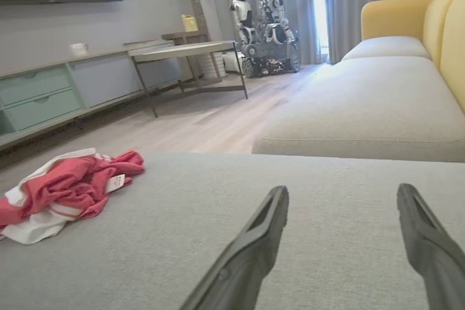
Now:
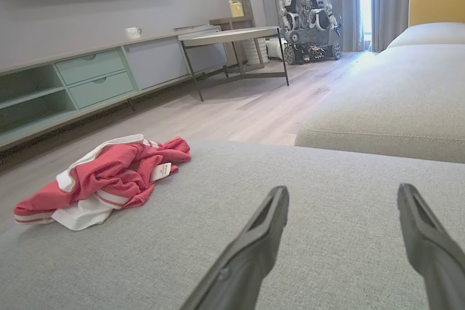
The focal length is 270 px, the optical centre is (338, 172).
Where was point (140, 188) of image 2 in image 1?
[94, 200]
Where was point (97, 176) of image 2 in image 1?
[49, 189]
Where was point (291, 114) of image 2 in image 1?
[250, 126]
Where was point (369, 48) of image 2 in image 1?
[327, 60]
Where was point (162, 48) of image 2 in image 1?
[111, 64]
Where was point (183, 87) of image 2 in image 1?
[136, 103]
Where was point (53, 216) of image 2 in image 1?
[3, 232]
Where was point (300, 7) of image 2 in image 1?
[256, 22]
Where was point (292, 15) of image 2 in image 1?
[249, 29]
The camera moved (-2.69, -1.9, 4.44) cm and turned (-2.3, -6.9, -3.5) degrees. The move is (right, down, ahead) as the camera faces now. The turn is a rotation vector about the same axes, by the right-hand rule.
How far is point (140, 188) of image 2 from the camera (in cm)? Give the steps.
Same point in image 1: (94, 200)
Lens distortion: too large to triangulate
Estimated depth ≈ 38.3 cm
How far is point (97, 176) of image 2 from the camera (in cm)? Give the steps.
Same point in image 1: (49, 189)
Lens distortion: too large to triangulate
Estimated depth ≈ 33.5 cm
